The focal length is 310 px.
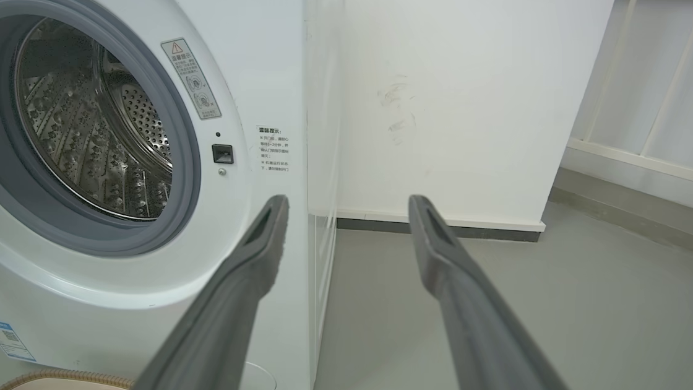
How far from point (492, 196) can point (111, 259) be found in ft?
3.275

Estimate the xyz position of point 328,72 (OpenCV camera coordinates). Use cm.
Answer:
(-2.7, -18.1, 44.4)

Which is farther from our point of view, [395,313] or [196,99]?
[395,313]

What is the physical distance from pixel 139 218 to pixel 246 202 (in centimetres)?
27.4

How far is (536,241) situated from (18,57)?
1343 mm

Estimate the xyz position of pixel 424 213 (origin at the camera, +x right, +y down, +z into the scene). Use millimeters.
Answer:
(26, 6, 102)

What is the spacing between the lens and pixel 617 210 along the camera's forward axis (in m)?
1.163

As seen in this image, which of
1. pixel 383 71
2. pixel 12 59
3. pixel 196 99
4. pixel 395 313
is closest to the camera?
pixel 196 99

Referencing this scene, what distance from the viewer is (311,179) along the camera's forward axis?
1.184 ft

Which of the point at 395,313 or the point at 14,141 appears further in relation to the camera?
the point at 395,313

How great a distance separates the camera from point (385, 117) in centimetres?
91.9

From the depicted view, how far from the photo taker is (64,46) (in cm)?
55.9

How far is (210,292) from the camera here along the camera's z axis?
0.075 metres

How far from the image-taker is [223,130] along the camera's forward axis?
33.8 cm

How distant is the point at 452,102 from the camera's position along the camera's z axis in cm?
88.4

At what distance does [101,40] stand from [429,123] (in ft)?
2.606

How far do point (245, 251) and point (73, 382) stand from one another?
58.6 centimetres

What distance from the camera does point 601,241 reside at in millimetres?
1067

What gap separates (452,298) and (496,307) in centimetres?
1.1

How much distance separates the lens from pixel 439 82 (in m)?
0.863

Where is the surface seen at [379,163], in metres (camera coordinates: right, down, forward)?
(0.107, -0.104, 0.985)

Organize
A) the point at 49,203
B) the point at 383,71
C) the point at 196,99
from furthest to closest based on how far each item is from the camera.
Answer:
the point at 383,71
the point at 49,203
the point at 196,99

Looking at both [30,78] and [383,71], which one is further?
[383,71]
